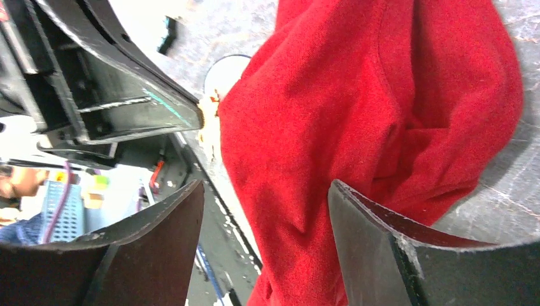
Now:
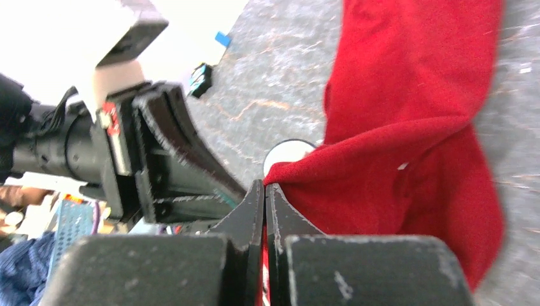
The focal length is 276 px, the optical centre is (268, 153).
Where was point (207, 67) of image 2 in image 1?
[170, 20]
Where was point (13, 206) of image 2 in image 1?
[7, 199]
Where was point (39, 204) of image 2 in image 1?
[33, 196]
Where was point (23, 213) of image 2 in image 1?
[18, 208]
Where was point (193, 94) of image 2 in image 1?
[161, 50]
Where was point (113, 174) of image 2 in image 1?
[20, 75]
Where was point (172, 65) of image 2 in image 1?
[137, 26]
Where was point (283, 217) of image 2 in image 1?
on the gripper
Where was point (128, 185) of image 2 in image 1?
[48, 93]
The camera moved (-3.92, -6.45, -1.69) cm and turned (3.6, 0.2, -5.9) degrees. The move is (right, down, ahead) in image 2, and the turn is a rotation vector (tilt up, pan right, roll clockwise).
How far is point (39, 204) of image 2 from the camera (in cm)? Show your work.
Match in image 1: (33, 196)
Lens distortion: small
With the camera's turn undone = (33, 196) rotated by (-3.6, -0.2, 5.9) degrees = (25, 189)
Disparity in y = 189 − 204 = -15 px
Pixels from centre = 189 − 153 = 36 px
Depth = (focal length × move down − pixels from centre × move ahead) ÷ disparity = (276 × (-6.45) − 36 × (-1.69)) ÷ (-15) = (-1780.2 − (-60.84)) ÷ (-15) = -1719.36 ÷ (-15) = 114.6 cm
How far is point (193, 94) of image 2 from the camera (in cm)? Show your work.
Match in image 1: (161, 50)
Lens distortion: small
With the camera's turn undone = (161, 50) rotated by (-3.6, -0.2, 5.9) degrees = (172, 59)
Disparity in y = 59 − 94 = -35 px
Pixels from centre = 59 − 153 = -94 px
Depth = (focal length × move down − pixels from centre × move ahead) ÷ disparity = (276 × (-6.45) − (-94) × (-1.69)) ÷ (-35) = (-1780.2 − 158.86) ÷ (-35) = -1939.06 ÷ (-35) = 55.4 cm
